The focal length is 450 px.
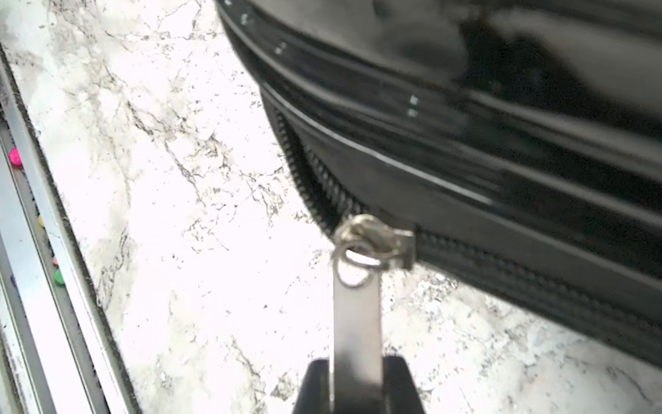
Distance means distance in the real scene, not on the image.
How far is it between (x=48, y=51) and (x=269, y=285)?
221mm

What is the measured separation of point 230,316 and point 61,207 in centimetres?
13.4

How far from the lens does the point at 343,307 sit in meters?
0.091

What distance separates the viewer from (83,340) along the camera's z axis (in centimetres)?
26.3

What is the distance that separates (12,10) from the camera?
31.3 cm

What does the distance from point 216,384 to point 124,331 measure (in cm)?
6.2

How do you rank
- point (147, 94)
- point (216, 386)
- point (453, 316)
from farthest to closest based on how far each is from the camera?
point (147, 94) > point (216, 386) > point (453, 316)

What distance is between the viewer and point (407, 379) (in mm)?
92

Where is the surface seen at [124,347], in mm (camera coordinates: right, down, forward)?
(-109, 67, 254)

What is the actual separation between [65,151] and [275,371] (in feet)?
0.605

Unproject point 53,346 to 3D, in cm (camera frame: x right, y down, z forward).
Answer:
(-15.3, 6.9, 26.5)

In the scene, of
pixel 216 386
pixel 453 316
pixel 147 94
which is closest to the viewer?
pixel 453 316

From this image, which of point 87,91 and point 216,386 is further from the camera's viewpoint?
point 87,91

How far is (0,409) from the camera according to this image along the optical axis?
0.883 ft

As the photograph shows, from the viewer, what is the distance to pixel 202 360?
0.239 m

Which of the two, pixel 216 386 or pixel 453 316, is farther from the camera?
pixel 216 386

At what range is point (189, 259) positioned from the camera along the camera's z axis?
247mm

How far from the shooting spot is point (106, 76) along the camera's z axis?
27.9 cm

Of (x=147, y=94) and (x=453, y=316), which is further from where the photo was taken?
(x=147, y=94)

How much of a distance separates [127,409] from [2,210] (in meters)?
0.144

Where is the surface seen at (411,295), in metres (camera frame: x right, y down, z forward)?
(0.037, 0.036, 0.209)

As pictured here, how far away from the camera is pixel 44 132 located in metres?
0.290
